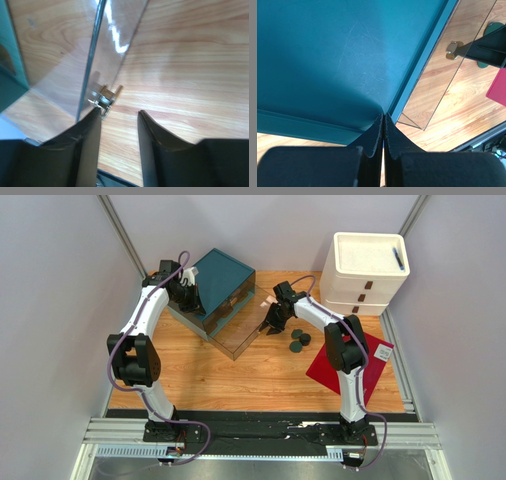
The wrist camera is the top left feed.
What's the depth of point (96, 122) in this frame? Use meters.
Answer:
roughly 0.117 meters
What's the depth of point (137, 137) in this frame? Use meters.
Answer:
roughly 0.253 meters
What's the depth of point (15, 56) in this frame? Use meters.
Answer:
roughly 0.245 meters
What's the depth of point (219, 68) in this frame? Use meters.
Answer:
roughly 0.125 meters
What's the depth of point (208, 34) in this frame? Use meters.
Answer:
roughly 0.113 meters
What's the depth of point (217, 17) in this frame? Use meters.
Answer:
roughly 0.105 meters
